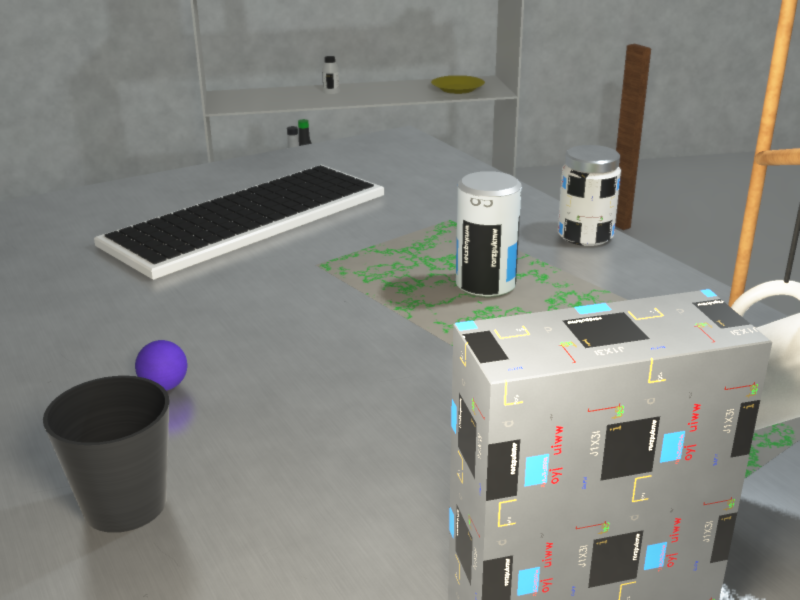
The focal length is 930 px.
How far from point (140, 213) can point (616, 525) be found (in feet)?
2.840

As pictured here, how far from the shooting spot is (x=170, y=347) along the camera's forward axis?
0.829m

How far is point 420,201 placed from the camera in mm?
1245

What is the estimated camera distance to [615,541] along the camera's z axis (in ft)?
1.745

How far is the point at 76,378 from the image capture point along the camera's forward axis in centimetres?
86.5

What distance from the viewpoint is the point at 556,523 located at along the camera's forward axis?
514 mm

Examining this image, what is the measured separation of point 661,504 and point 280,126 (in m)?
3.192

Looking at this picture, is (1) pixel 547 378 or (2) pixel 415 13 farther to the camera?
(2) pixel 415 13

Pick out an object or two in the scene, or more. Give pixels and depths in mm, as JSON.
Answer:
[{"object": "jar", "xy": [589, 195], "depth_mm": 1078}, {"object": "cup", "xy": [117, 467], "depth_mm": 643}]

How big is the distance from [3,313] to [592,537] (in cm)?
70.4

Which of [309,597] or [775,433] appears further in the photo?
[775,433]

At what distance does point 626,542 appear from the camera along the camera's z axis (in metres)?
0.534

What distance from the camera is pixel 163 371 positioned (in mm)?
819

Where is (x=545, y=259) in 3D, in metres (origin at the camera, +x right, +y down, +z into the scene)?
(0.169, -0.047, 1.082)

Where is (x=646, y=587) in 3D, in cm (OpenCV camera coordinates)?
(14.7, 17.2, 55.7)

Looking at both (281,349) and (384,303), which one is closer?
(281,349)

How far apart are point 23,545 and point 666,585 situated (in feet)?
1.458

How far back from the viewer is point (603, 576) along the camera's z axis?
0.543 m
